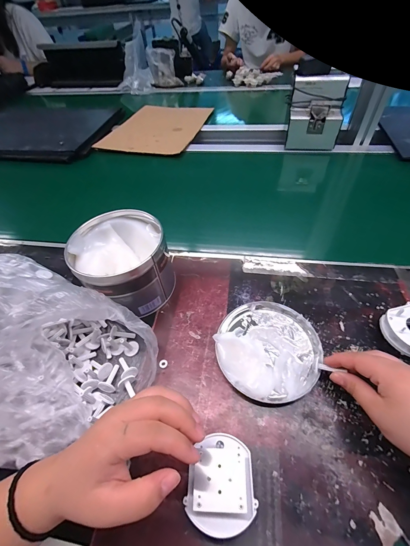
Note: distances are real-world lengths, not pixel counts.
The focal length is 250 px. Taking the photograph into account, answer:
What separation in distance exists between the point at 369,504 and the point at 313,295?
23.1 centimetres

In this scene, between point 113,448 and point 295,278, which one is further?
point 295,278

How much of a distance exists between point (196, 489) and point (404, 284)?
15.15 inches

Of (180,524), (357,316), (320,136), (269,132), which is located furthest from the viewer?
(269,132)

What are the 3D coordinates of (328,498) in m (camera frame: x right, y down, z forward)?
(0.115, 0.209, 0.233)

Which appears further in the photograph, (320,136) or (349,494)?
(320,136)

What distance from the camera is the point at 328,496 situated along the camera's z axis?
234 mm

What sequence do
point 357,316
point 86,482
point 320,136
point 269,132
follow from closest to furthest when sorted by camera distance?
point 86,482 < point 357,316 < point 320,136 < point 269,132

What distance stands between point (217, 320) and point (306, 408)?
0.149 metres

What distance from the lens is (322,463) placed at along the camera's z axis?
250 millimetres

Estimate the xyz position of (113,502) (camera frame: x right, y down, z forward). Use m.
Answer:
(-0.061, 0.153, 0.167)

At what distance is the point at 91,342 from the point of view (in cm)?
33.9

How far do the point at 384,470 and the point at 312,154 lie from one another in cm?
67.9

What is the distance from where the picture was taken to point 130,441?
0.174 metres

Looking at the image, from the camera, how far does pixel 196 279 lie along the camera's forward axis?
0.409 metres

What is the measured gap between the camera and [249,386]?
28.6 cm

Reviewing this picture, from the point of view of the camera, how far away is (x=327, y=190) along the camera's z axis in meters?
0.849

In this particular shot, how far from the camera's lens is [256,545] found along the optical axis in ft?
0.714

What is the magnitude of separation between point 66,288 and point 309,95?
70.1 centimetres

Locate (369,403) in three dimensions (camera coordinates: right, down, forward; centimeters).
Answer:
(15.6, 12.4, 23.8)

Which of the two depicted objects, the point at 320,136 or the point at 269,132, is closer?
the point at 320,136

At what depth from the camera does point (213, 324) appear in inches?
14.00

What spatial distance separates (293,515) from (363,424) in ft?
0.374
